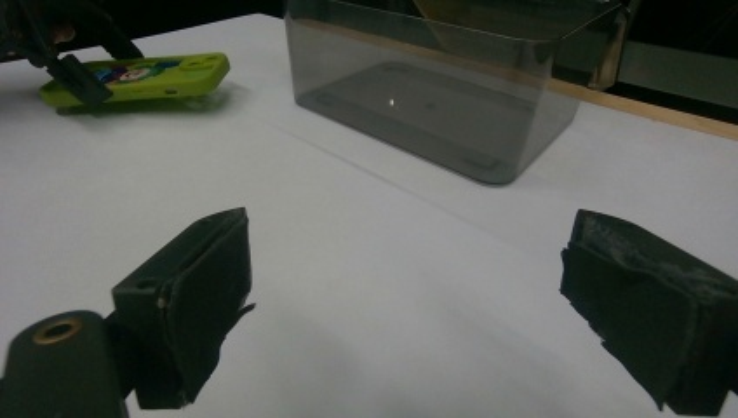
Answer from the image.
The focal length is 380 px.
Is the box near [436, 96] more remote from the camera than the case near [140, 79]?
no
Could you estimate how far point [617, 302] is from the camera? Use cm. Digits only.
7.4
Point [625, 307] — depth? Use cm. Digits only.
7.2
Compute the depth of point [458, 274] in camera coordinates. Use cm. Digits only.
20.5
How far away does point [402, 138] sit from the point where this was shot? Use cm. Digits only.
29.3
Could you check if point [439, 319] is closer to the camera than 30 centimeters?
yes
